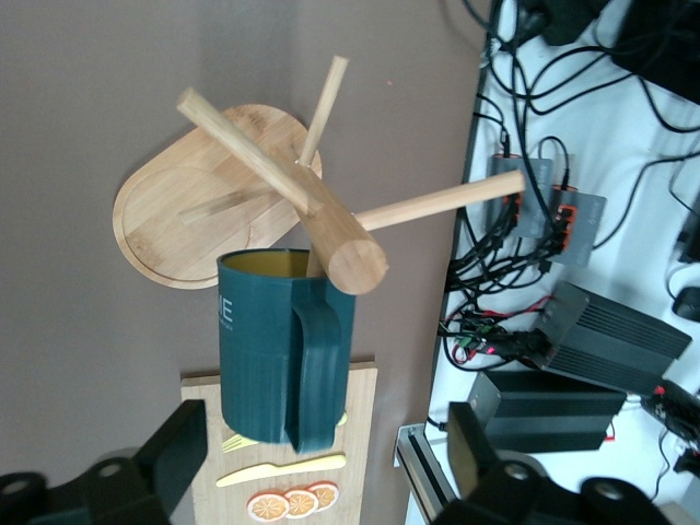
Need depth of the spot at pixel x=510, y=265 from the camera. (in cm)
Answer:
About 53.5 cm.
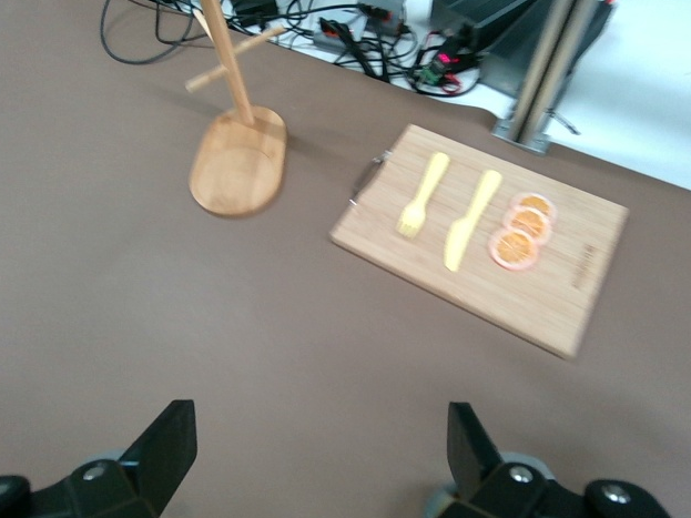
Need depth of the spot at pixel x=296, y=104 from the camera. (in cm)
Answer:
About 73.6 cm.
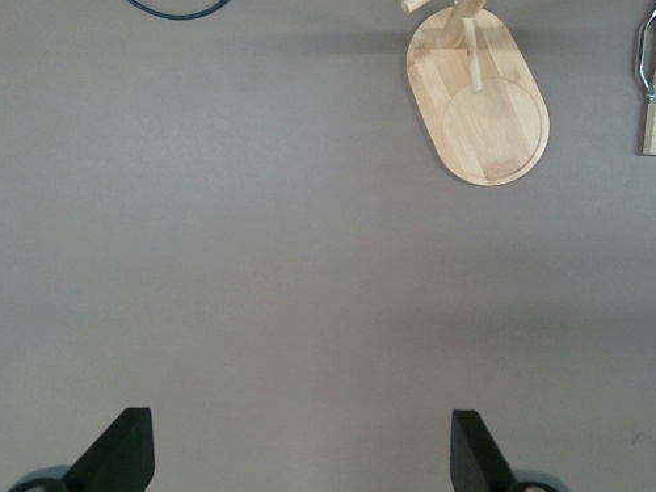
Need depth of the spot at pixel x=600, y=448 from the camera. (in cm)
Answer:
About 64.9 cm.
